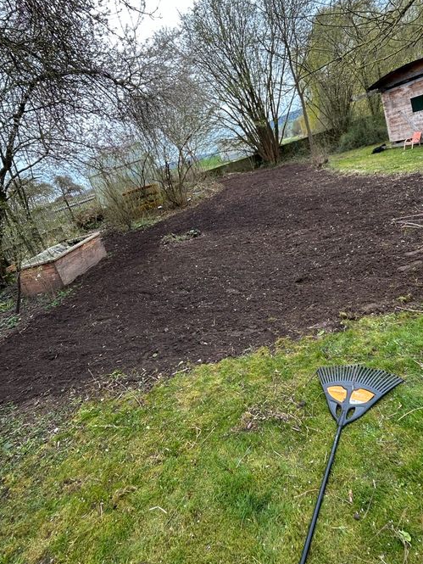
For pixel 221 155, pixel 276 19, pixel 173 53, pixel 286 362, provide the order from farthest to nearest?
pixel 221 155 > pixel 276 19 > pixel 173 53 > pixel 286 362

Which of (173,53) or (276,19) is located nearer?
(173,53)

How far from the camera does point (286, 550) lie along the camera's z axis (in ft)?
5.37

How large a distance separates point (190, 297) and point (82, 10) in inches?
156

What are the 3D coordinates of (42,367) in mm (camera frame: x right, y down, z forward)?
(-1831, 892, 3878)

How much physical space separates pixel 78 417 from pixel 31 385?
0.99 m

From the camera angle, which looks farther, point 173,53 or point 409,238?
point 173,53

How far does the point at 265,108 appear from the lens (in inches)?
635

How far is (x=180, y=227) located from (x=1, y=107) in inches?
175

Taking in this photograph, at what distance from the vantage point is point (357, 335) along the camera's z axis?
2.72m

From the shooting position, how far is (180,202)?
1149 cm

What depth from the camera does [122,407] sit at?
9.38ft

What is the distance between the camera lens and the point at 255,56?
14726mm

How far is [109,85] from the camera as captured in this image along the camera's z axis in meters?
4.98

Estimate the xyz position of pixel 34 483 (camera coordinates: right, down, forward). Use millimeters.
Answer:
(-1162, 1309, 2470)

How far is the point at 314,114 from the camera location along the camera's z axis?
1554 cm

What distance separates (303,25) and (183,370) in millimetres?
15828

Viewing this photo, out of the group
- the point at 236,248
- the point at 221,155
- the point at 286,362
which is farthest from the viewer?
the point at 221,155

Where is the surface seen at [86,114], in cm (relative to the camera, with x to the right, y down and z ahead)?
(-214, -293, 538)

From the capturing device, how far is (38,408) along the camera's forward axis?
3.21 m

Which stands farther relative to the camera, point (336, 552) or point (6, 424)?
point (6, 424)

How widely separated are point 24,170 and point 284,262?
6482 millimetres

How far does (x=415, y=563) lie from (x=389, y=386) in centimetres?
92
